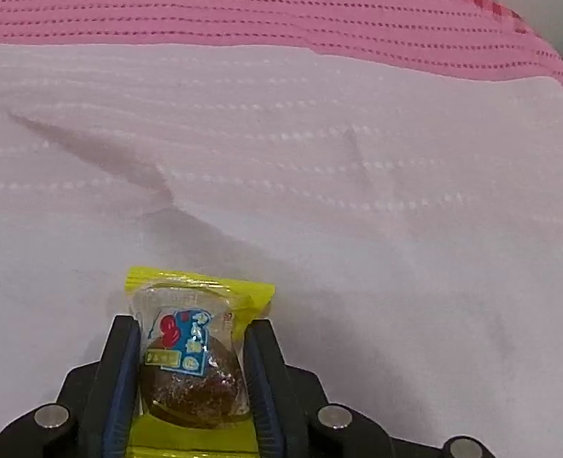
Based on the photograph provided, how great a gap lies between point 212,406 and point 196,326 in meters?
0.02

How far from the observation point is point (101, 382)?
8.2 centimetres

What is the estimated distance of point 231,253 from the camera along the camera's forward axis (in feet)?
0.47

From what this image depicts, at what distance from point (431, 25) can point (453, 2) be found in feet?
0.20

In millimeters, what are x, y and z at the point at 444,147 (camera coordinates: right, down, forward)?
(83, -39, 213)

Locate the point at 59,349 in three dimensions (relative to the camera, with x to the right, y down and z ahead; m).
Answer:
(-0.062, 0.035, 0.113)

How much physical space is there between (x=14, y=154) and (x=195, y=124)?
77mm

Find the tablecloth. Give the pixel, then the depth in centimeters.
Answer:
(411,197), 18.3 centimeters

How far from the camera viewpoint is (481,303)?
0.16 m

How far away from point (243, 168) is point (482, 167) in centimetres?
12.4

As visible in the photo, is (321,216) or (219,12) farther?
(219,12)

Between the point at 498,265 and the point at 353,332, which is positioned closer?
the point at 353,332

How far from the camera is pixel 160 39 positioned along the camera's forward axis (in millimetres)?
230

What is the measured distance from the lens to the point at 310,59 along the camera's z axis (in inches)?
9.50

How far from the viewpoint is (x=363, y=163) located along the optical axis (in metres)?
0.19

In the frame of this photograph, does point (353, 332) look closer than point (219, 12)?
Yes

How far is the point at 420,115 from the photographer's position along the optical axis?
228 millimetres

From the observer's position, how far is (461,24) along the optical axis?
315mm
